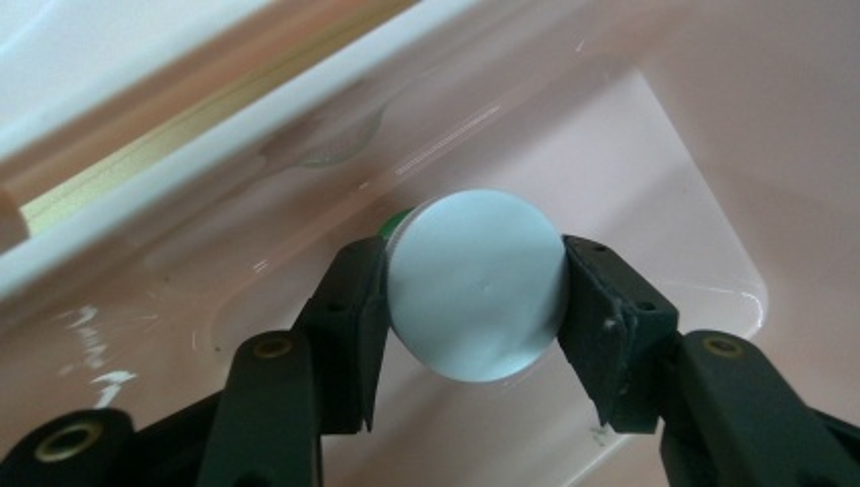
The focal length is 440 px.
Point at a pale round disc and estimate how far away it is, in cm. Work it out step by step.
Location: (475, 285)
Edges: (477, 191), (477, 380)
Size in the image = 380 − 191 = 189 px
Real size ≈ 3.9 cm
Distance = focal length × real size / size in the image = 440 × 3.9 / 189 = 9.1 cm
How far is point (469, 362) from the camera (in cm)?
9.1
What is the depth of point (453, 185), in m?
0.170
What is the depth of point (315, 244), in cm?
16.1
